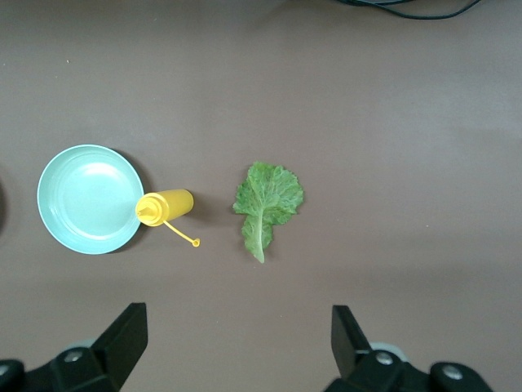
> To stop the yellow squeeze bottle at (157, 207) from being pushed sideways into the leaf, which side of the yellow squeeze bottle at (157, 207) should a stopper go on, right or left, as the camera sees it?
right
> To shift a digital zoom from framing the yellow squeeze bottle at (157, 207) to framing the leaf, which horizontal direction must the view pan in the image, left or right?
right
